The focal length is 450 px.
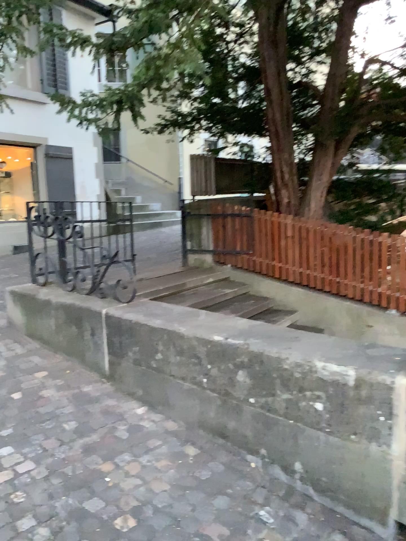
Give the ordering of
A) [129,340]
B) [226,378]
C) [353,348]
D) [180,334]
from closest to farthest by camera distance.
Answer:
[353,348]
[226,378]
[180,334]
[129,340]

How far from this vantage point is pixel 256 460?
2418 millimetres

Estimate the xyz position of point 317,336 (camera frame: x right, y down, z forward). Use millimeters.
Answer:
(624, 388, 2441)

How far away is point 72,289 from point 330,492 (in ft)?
8.43

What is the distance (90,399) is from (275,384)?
1.39 metres

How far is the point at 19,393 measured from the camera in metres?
3.08

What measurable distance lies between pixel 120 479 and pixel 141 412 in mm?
659

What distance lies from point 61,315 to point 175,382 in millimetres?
1352

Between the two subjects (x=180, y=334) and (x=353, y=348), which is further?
(x=180, y=334)

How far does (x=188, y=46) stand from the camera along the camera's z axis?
1.83 m

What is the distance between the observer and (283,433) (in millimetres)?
2289

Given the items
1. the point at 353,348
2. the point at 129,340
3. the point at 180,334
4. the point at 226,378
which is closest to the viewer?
the point at 353,348

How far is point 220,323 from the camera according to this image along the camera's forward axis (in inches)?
109

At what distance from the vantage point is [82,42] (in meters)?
2.80

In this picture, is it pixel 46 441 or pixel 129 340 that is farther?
pixel 129 340

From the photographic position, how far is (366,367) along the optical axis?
202cm

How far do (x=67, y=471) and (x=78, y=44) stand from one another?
8.15 feet

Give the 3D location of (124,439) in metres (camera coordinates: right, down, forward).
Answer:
(-0.45, 1.02, 2.61)

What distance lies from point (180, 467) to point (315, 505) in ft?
2.30

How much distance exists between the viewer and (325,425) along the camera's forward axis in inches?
83.3

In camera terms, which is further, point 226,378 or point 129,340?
point 129,340

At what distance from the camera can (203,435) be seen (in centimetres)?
267

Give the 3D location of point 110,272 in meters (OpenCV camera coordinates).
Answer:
(-0.73, 0.06, 3.55)
